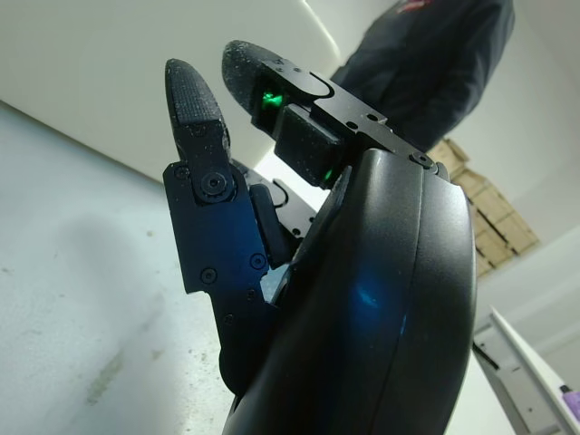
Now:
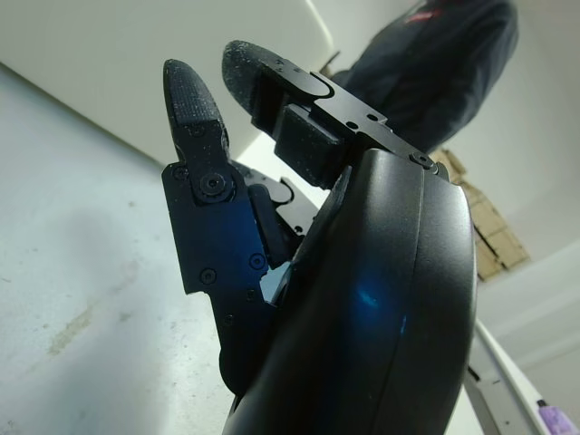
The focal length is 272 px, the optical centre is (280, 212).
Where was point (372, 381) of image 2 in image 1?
on the gripper
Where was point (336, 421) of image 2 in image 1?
on the gripper
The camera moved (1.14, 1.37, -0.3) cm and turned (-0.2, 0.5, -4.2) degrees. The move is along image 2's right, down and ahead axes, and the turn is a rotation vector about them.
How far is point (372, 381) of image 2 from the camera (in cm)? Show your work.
In image 1: it moves with the camera, so can't triangulate
Estimated depth ≈ 4.8 cm
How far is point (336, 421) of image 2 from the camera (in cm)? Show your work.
In image 1: it moves with the camera, so can't triangulate
Estimated depth ≈ 4.7 cm
